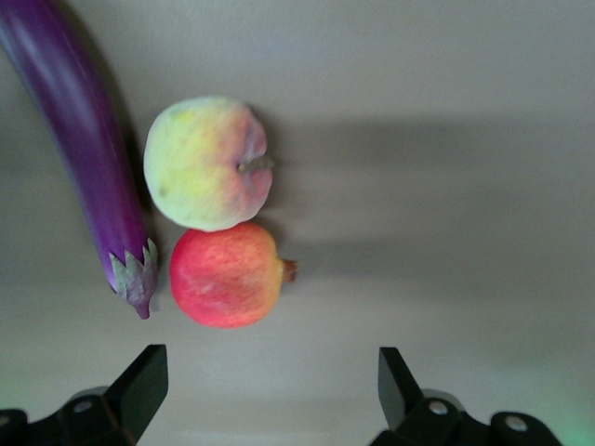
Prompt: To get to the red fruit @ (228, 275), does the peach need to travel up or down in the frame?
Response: down

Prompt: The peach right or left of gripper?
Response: left

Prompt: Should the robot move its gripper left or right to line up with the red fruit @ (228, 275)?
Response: left

